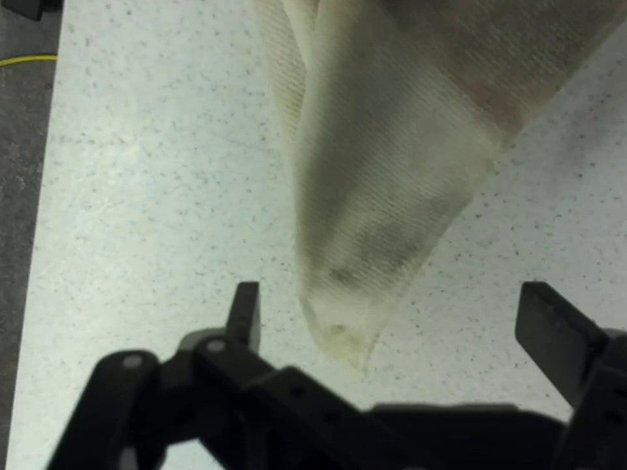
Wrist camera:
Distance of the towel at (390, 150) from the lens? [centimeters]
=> 16.7 cm
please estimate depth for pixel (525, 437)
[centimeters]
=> 9.0 cm
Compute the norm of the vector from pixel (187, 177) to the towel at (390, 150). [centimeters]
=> 9.2 cm
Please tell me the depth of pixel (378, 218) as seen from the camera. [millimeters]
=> 174 mm
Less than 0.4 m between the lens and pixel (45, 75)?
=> nope
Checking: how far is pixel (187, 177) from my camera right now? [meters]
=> 0.209 m
